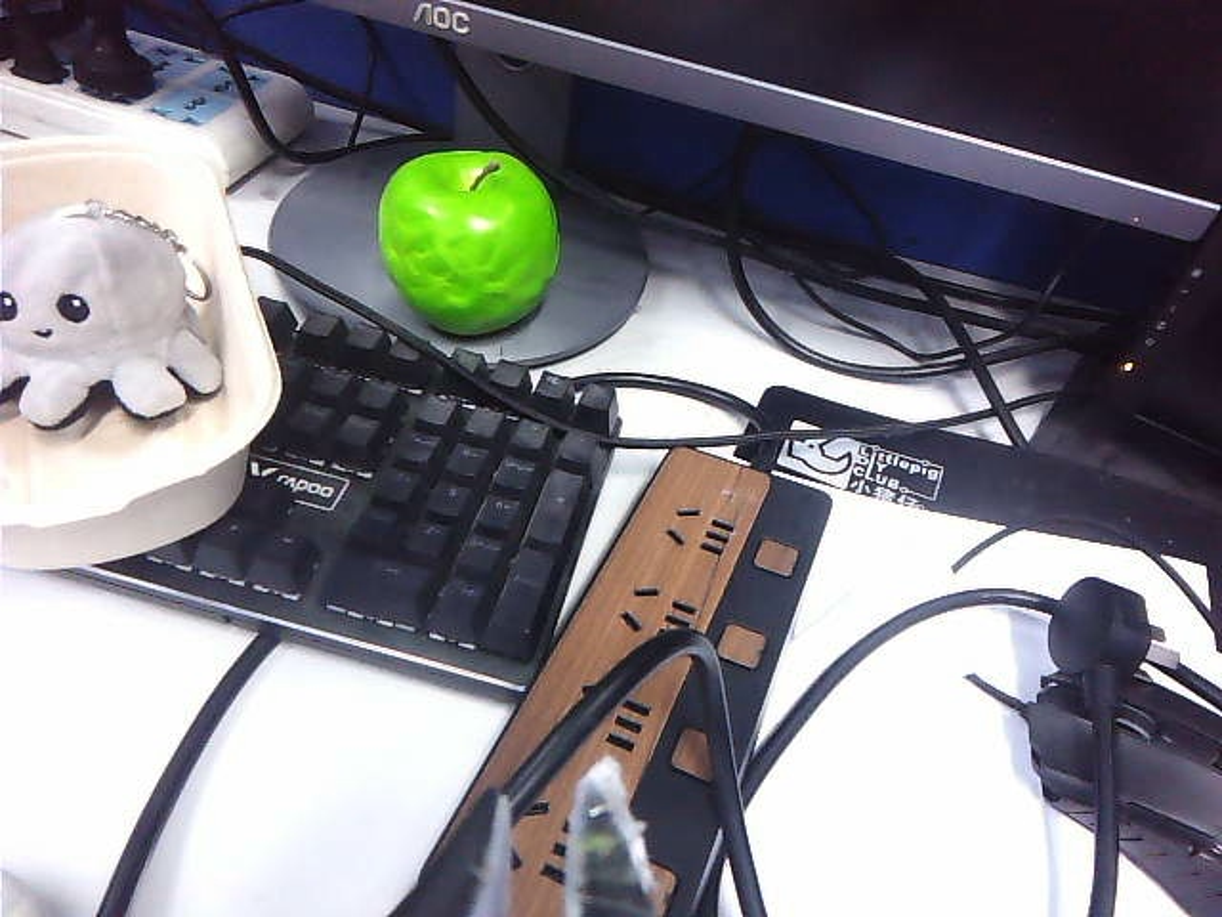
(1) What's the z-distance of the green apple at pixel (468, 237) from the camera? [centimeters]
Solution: 36.3
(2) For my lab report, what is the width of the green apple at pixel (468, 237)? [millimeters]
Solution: 78
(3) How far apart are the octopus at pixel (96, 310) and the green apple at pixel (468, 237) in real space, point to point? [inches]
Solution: 5.5
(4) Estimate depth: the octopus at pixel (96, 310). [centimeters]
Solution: 28.5
